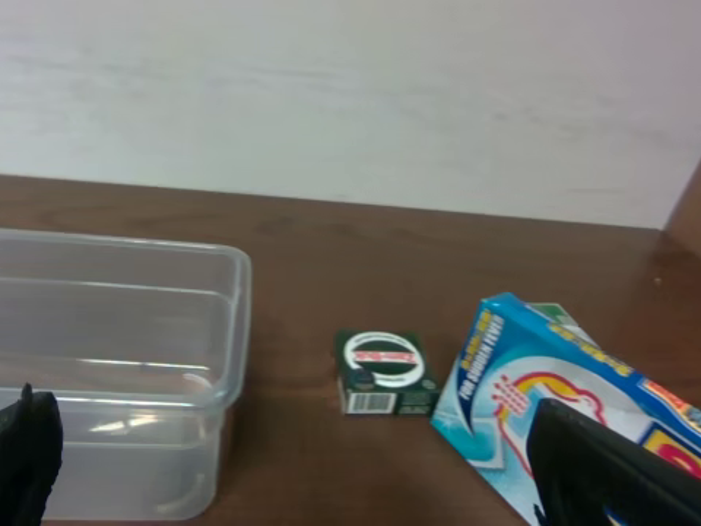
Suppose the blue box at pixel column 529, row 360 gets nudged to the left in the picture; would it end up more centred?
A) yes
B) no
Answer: A
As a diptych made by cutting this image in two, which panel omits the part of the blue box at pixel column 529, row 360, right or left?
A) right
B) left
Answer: B
